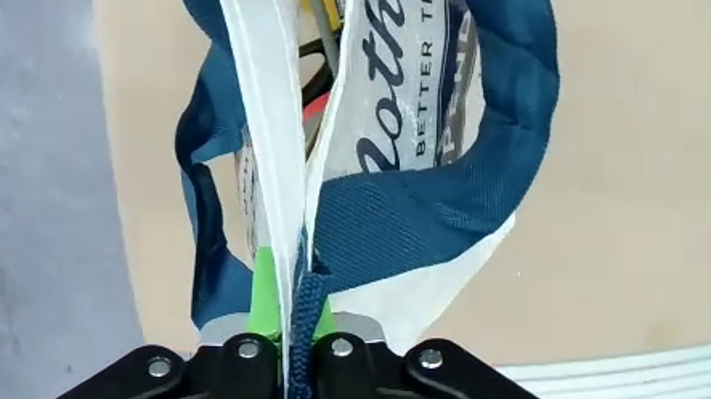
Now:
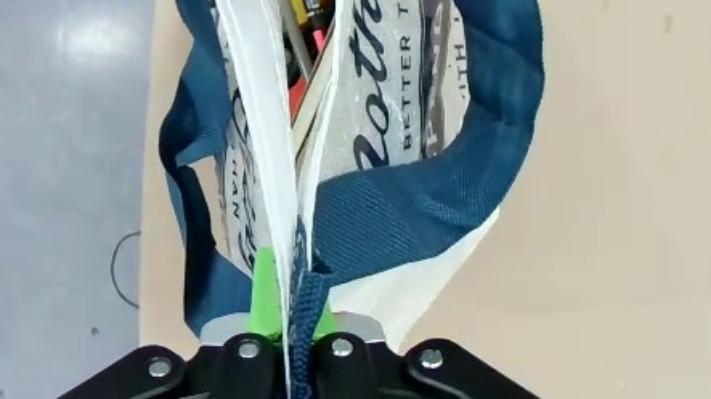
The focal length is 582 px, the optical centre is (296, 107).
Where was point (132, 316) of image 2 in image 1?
hidden
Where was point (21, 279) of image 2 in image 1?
[73, 260]
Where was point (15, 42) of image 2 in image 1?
[36, 50]
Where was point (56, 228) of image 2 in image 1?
[97, 208]
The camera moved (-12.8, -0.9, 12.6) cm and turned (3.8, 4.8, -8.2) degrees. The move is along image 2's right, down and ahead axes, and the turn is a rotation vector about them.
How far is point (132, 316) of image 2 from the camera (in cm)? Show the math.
Same point in image 1: hidden, so can't triangulate
Estimated depth ≈ 140.0 cm
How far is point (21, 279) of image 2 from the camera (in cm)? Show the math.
Same point in image 1: (73, 260)
Lens distortion: too large to triangulate
Estimated depth ≈ 143.0 cm
